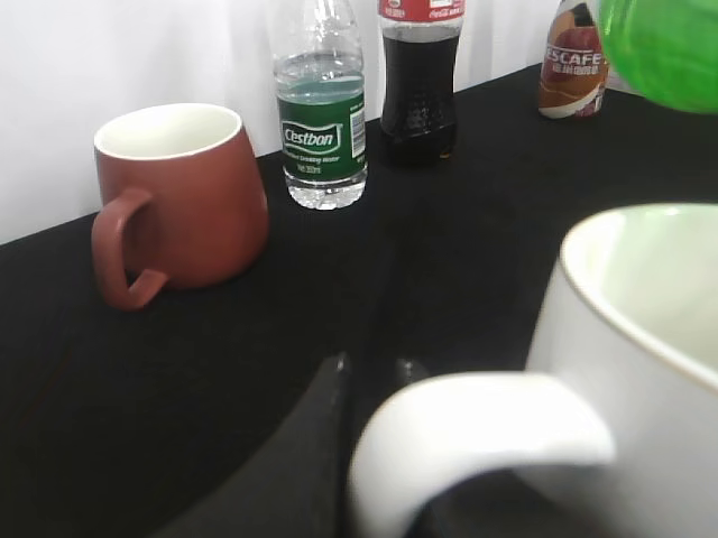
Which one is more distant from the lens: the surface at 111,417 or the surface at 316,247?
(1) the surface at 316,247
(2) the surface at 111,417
(1) the surface at 316,247
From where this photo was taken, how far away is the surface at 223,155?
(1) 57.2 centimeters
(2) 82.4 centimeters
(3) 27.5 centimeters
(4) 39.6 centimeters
(3) 27.5 centimeters
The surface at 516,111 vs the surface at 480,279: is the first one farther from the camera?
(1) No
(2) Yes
(2) Yes
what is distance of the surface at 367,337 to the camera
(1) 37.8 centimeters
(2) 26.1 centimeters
(2) 26.1 centimeters
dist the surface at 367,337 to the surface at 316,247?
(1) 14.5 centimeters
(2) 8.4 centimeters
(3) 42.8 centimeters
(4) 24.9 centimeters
(2) 8.4 centimeters
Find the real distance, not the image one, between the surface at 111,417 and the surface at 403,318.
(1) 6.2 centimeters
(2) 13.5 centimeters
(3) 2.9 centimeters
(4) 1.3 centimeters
(2) 13.5 centimeters
